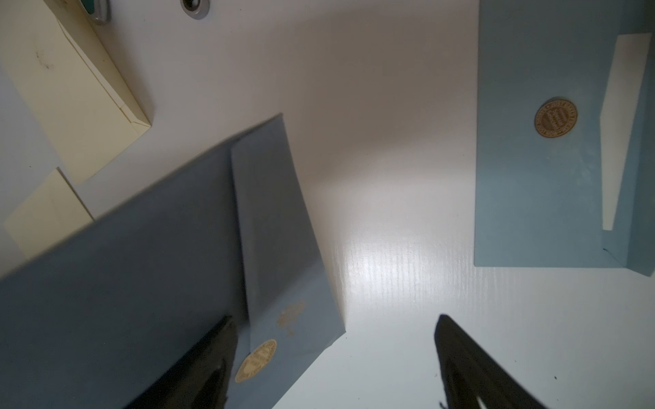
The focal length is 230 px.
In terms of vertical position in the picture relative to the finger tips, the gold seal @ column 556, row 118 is further up.
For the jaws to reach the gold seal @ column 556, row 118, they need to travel 6.8 inches right, 2.4 inches up and 4.9 inches forward.
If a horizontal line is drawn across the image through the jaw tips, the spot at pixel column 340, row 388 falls below it.
